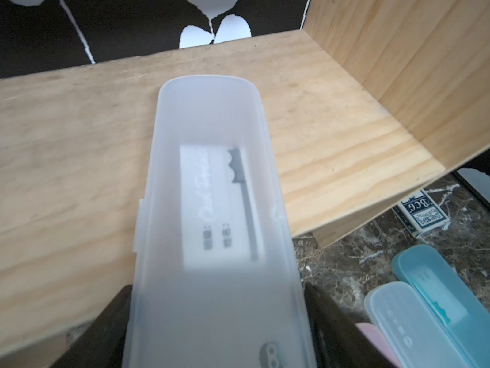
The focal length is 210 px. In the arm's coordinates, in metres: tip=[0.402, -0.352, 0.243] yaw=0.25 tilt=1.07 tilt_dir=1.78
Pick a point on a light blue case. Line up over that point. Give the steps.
Light blue case: pixel (420, 267)
Where the gripper would land: (225, 298)
Gap right in the image ≈ 0.298 m
Gap up in the image ≈ 0.057 m
Image right, in the arm's axes = (cos(yaw), sin(yaw)) = (cos(0.25), sin(0.25)) = (0.969, 0.247)
Image up, in the arm's axes = (-sin(yaw), cos(yaw)) = (-0.247, 0.969)
Move = gap right × image right + gap up × image up = 0.298 × (0.969, 0.247) + 0.057 × (-0.247, 0.969) = (0.275, 0.129) m
Target = tip + move = (0.402, -0.352) + (0.275, 0.129) = (0.677, -0.223) m
Length of the move = √(0.275² + 0.129²) = 0.304 m
Already lined up (within 0.02 m)? 0.304 ≥ 0.02, so no
